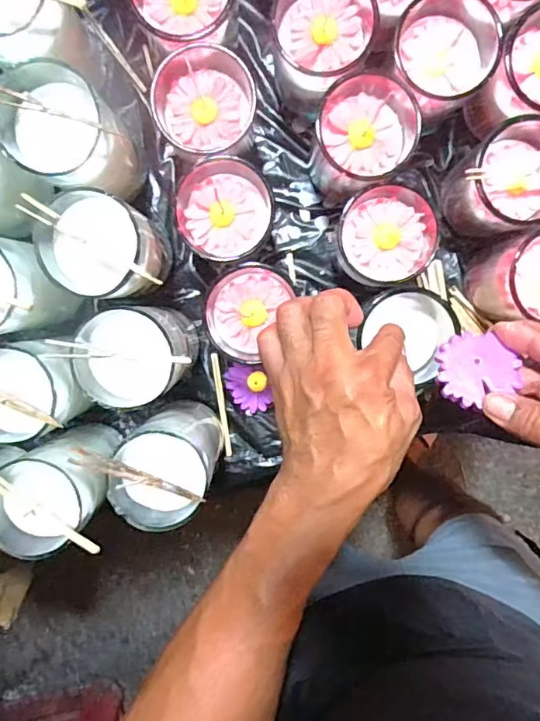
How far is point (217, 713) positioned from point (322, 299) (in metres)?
0.24

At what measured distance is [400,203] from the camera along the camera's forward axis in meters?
0.39

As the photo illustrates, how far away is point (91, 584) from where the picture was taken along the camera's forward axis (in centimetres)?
124.4

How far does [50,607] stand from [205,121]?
1.22 meters

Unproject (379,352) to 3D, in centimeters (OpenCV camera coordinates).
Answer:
(6.8, -0.5, 32.8)

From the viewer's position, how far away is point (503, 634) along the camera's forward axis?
1.406 feet

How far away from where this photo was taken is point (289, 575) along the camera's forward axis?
31.5 centimetres

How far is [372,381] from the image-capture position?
0.31 meters

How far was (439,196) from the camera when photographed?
1.486 ft

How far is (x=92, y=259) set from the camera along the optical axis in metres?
0.36

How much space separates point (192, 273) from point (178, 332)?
5.1 cm

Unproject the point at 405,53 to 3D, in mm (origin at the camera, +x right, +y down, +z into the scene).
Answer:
(96, -216, 373)

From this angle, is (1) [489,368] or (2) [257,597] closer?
(2) [257,597]

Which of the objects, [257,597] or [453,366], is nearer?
[257,597]

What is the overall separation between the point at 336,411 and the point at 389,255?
13.7 centimetres

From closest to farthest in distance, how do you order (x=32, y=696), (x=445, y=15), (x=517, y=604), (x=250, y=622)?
(x=250, y=622), (x=445, y=15), (x=517, y=604), (x=32, y=696)

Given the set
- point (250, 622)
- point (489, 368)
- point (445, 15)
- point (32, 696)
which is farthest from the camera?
point (32, 696)

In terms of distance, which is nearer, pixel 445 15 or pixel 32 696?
pixel 445 15

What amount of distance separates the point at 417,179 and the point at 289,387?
0.23 metres

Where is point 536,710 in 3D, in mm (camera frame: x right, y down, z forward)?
(132, 174, 263)

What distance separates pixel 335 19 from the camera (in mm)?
372

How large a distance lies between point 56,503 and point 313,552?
0.18 metres

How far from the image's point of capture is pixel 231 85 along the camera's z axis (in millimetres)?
376
